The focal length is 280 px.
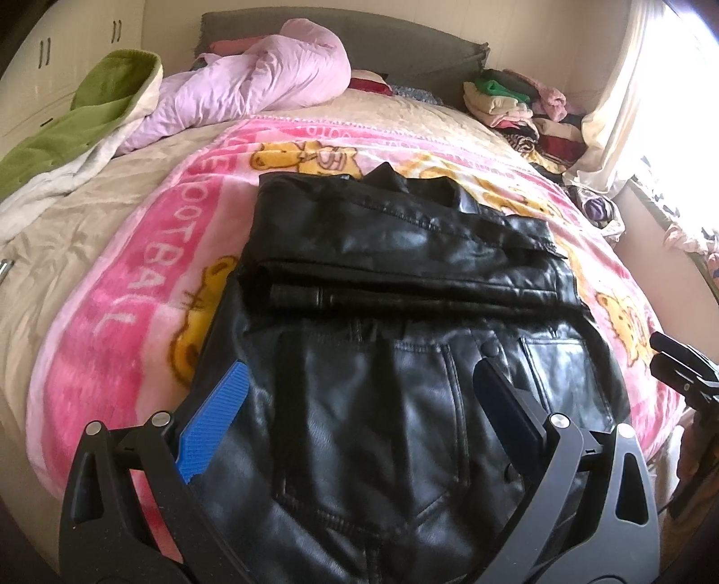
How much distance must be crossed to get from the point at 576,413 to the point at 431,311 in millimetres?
192

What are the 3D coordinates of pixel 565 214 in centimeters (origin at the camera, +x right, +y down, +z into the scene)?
(58.1, -20.4, 60.2)

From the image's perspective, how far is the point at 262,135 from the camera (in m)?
0.492

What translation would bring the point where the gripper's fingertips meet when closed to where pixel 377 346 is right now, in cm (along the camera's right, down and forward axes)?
(1.5, 1.1, 7.7)

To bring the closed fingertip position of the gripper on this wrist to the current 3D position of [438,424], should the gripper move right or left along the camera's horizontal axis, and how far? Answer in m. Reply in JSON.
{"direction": "right", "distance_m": 0.055}

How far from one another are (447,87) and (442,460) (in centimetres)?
216.5

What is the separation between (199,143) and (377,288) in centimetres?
59.9

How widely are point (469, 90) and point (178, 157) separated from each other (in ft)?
6.238

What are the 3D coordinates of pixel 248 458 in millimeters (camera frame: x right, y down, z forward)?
(-65, 101, 131)

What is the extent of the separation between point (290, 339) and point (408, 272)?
0.388ft

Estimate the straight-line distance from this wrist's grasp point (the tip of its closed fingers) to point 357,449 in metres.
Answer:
0.068

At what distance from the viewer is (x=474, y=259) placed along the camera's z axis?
0.295 meters

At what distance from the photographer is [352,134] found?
59.8 cm

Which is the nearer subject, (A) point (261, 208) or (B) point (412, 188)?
(A) point (261, 208)

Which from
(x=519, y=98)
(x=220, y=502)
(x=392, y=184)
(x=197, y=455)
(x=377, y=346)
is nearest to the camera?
(x=197, y=455)

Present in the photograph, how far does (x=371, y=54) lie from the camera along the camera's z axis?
1.396 m

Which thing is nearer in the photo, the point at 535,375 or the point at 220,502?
the point at 220,502

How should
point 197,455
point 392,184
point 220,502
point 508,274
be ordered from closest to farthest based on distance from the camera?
point 197,455, point 220,502, point 508,274, point 392,184

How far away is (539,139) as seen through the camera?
1319 mm

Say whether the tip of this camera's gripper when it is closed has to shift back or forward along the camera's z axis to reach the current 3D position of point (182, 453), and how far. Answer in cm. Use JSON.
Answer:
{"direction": "back", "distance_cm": 7.5}

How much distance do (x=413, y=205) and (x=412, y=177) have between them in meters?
0.192

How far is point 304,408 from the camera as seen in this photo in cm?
16.2

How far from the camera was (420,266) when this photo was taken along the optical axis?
0.259 meters

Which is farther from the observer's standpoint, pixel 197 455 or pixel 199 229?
pixel 199 229

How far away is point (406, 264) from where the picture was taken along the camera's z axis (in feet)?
0.845

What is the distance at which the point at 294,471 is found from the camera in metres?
0.133

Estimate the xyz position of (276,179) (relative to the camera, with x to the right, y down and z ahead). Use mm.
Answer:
(-99, -129, 307)
